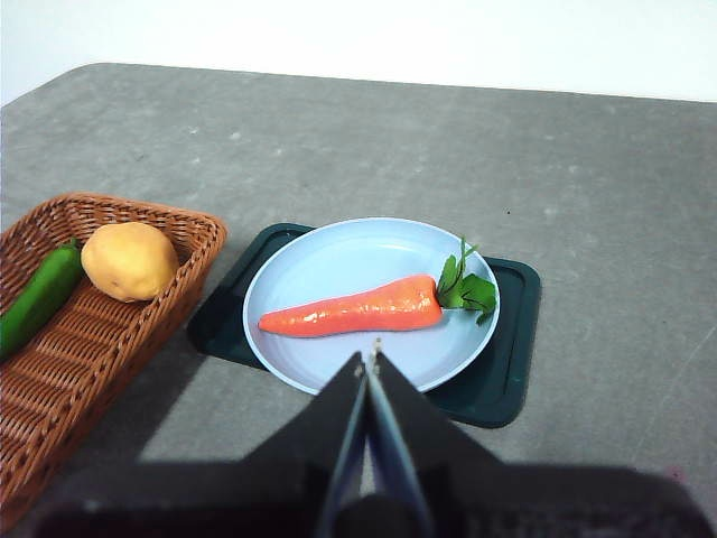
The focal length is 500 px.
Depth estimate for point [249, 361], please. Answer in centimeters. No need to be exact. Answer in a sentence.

Point [249, 361] sits 39 centimeters from the camera.

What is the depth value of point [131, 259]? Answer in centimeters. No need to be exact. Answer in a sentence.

Point [131, 259] is at a depth of 39 centimeters.

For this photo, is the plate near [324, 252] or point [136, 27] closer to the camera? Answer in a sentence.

Of the plate near [324, 252] and point [136, 27], the camera is closer to the plate near [324, 252].

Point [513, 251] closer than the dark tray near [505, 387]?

No.

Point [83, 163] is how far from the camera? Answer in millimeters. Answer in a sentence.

Point [83, 163] lies at roughly 644 millimeters from the camera.

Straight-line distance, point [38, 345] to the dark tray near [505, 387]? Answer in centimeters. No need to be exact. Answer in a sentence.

Going straight from point [38, 345] to the dark tray near [505, 387] covers 36 centimeters.

